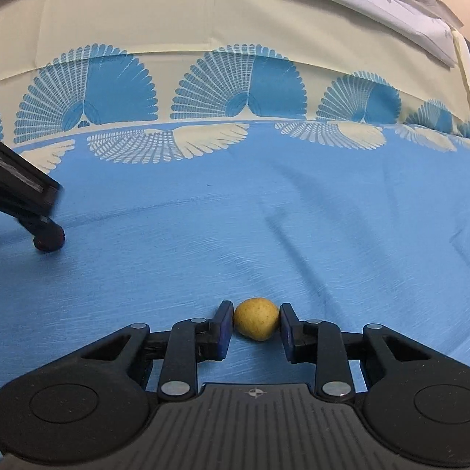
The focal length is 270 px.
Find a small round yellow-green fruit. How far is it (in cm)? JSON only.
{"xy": [256, 317], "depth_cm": 13.1}
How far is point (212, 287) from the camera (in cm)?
17.6
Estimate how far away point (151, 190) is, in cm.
26.5
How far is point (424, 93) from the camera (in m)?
0.587
